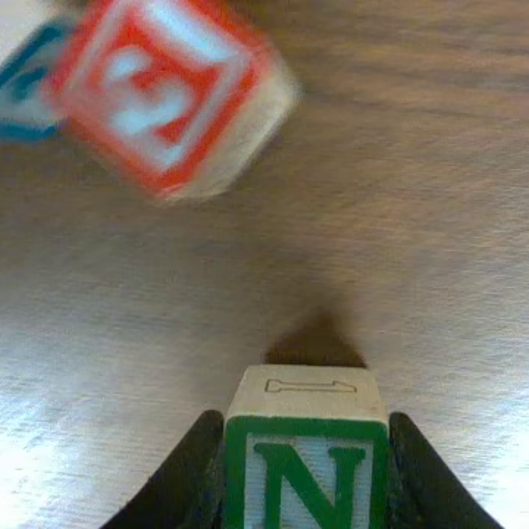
> The red block near x=171, y=88 would linger in the frame longest under a pan in which direction, left or right?
a. left
b. right
a
> Pushing the red block near x=171, y=88 in a straight line until it touches the pale block near x=309, y=420: which way does the red block near x=171, y=88 travel in the camera's view, right or left?
a. left
b. right
b
